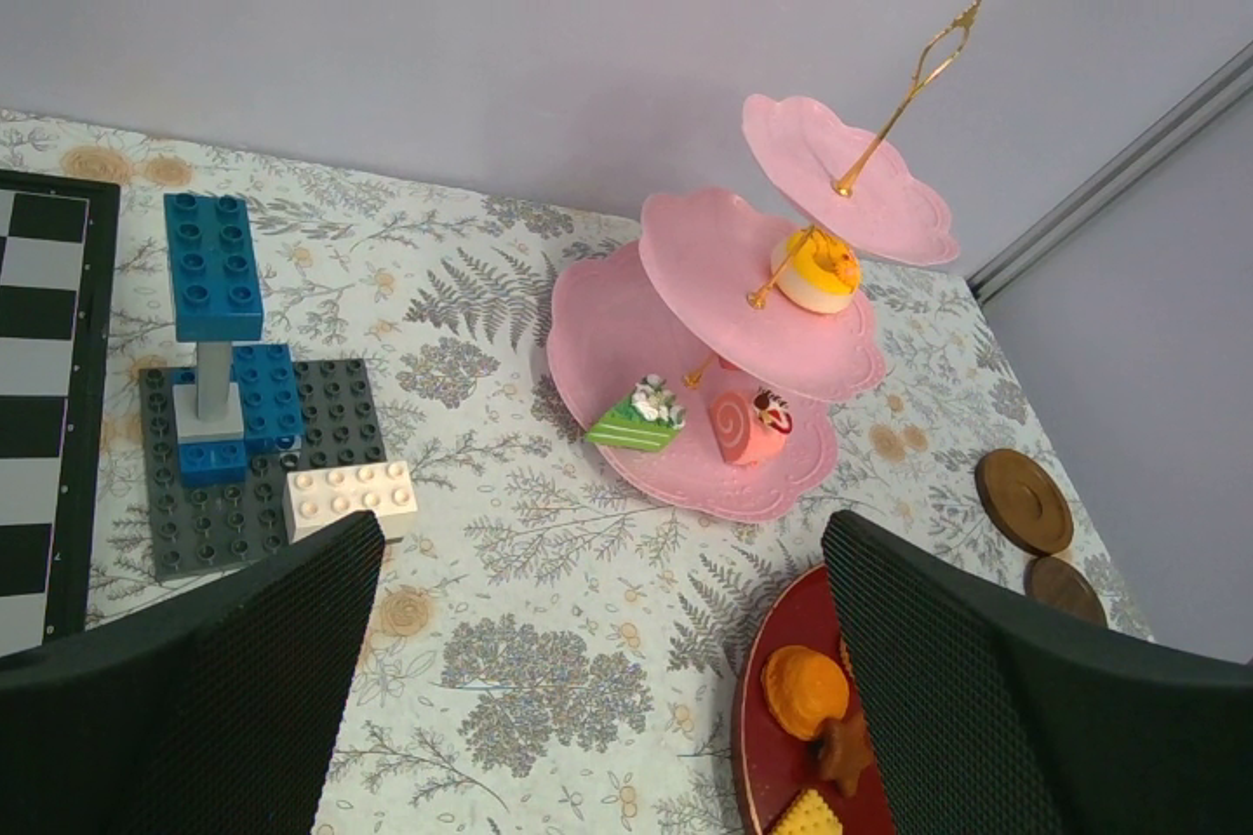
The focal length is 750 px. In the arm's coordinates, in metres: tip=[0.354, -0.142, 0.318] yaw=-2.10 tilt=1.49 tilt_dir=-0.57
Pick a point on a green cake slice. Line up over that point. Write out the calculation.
Green cake slice: pixel (641, 425)
Going straight down, the gripper lands at: (366, 773)
Offset right in the picture ≈ 0.138 m
Offset up in the picture ≈ 0.227 m
Picture right, in the arm's axes = (cos(yaw), sin(yaw)) = (cos(-2.10), sin(-2.10)) = (-0.505, -0.863)
Picture up, in the arm's axes = (-sin(yaw), cos(yaw)) = (0.863, -0.505)
Move = offset right × picture right + offset up × picture up = 0.138 × (-0.505, -0.863) + 0.227 × (0.863, -0.505) = (0.126, -0.234) m
Goal = tip + move = (0.354, -0.142) + (0.126, -0.234) = (0.480, -0.376) m
Distance to move = √(0.126² + (-0.234)²) = 0.266 m
Lined up to begin with (within 0.02 m)? 0.266 ≥ 0.02, so no
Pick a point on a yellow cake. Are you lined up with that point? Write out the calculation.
Yellow cake: pixel (820, 273)
Going straight down, the gripper lands at: (366, 773)
Offset right in the picture ≈ 0.239 m
Offset up in the picture ≈ 0.329 m
Picture right, in the arm's axes = (cos(yaw), sin(yaw)) = (cos(-2.10), sin(-2.10)) = (-0.505, -0.863)
Picture up, in the arm's axes = (-sin(yaw), cos(yaw)) = (0.863, -0.505)
Move = offset right × picture right + offset up × picture up = 0.239 × (-0.505, -0.863) + 0.329 × (0.863, -0.505) = (0.163, -0.372) m
Goal = tip + move = (0.354, -0.142) + (0.163, -0.372) = (0.517, -0.514) m
Distance to move = √(0.163² + (-0.372)²) = 0.406 m
Lined up (within 0.02 m)? 0.406 ≥ 0.02, so no
